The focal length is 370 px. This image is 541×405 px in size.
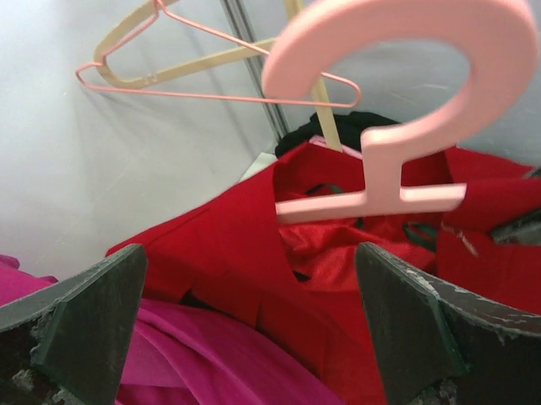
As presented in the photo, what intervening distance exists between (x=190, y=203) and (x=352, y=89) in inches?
15.81

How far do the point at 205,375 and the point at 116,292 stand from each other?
15.2cm

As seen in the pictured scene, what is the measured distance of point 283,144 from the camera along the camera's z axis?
818mm

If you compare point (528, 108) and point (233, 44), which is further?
point (233, 44)

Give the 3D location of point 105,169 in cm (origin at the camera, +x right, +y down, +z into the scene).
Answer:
(-28.0, -5.6, 60.5)

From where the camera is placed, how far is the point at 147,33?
60.2 centimetres

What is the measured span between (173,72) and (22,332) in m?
0.634

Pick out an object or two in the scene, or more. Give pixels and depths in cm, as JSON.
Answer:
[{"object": "waistband", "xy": [246, 245], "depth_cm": 19.5}, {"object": "magenta skirt", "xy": [188, 355], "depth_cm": 23.4}]

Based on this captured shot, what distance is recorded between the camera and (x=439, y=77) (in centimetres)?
60.0

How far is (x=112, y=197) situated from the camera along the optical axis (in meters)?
0.629

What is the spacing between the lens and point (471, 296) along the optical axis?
9.1 centimetres

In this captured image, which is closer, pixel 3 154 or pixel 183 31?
pixel 3 154

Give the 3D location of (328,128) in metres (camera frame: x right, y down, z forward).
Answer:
(0.101, -0.131, 0.651)

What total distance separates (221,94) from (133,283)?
0.686m

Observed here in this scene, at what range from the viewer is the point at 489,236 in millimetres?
198

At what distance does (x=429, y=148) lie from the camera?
136 mm

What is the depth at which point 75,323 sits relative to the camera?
87 mm

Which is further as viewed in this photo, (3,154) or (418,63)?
(418,63)
